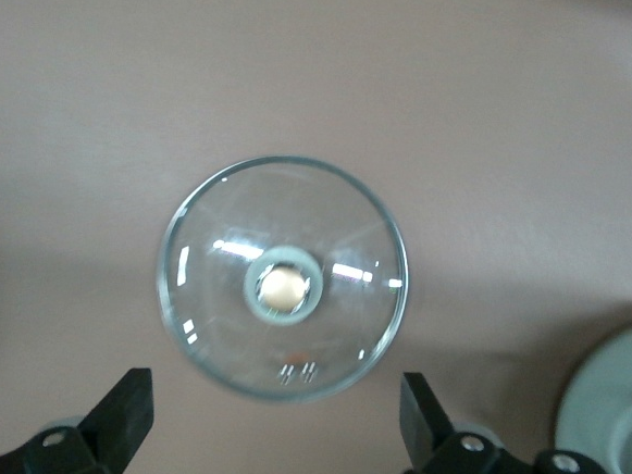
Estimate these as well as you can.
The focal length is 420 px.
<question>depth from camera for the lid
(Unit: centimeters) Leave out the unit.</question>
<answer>40.4</answer>
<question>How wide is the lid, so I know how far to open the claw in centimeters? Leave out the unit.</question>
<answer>24.1</answer>
